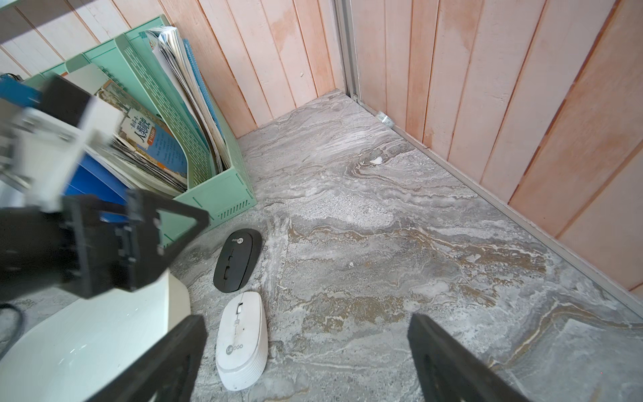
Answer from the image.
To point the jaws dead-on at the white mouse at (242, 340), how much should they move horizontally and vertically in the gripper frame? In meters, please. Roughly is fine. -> In gripper coordinates, pointing the fingers straight at the white mouse at (242, 340) calls for a shift of 0.08 m to the left and 0.16 m down.
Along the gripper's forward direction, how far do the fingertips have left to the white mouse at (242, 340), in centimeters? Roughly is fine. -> The white mouse at (242, 340) lies ahead of the gripper tips, along the gripper axis, by 10 cm.
